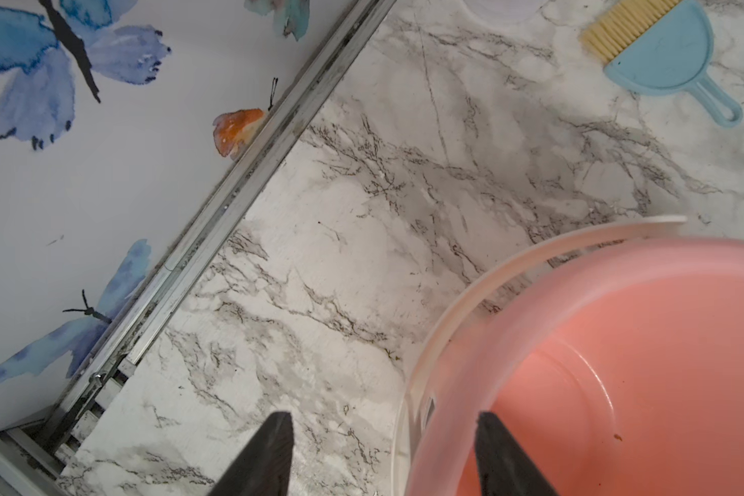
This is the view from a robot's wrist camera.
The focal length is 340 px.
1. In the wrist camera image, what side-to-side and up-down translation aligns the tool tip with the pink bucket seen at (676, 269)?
Needs 10.8 cm right and 2.1 cm up to point at the pink bucket seen at (676, 269).
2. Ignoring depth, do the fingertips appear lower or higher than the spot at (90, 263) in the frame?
The fingertips are lower in the frame.
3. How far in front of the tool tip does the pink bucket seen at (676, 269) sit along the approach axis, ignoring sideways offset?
Approx. 4.2 cm.
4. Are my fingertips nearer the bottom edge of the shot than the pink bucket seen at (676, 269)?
Yes.
